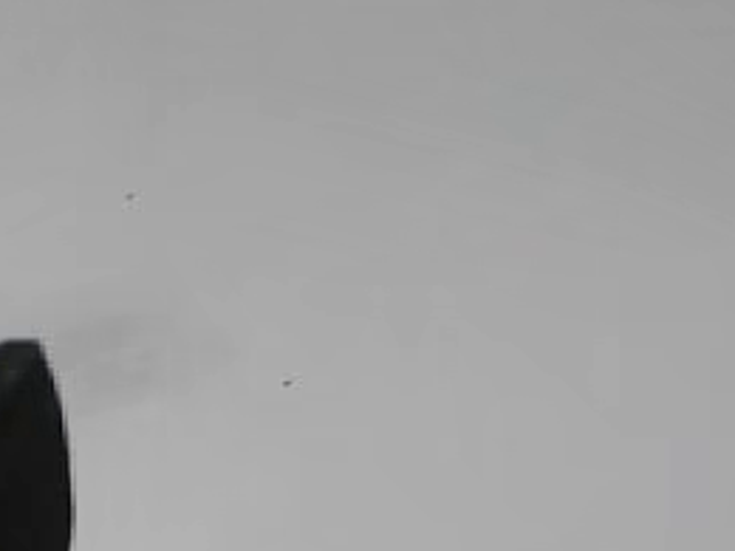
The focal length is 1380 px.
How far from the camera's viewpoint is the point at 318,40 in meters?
0.435

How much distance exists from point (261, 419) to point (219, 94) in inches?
4.41

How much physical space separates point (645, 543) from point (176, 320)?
0.137 meters

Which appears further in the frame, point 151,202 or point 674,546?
point 151,202

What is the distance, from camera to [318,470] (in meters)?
0.356

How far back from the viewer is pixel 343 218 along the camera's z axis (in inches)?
15.62

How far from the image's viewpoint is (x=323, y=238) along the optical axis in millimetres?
394

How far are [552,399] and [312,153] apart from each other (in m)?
0.106

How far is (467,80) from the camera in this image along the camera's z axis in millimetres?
421

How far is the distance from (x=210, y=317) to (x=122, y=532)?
2.45 inches

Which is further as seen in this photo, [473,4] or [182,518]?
[473,4]

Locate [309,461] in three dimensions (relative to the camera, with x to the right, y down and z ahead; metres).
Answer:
(-0.014, 0.047, 0.358)

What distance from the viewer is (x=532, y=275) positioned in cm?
38.2

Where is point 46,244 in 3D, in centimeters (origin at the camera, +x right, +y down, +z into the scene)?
(-9.1, -0.9, 40.0)

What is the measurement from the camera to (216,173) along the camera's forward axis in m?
0.409

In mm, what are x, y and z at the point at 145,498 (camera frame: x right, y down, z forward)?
(-55, 55, 357)

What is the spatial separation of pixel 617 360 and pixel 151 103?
163mm

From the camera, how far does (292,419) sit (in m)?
0.364

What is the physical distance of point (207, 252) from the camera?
394mm

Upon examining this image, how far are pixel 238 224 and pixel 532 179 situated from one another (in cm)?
8.6

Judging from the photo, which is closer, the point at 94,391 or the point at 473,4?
the point at 94,391
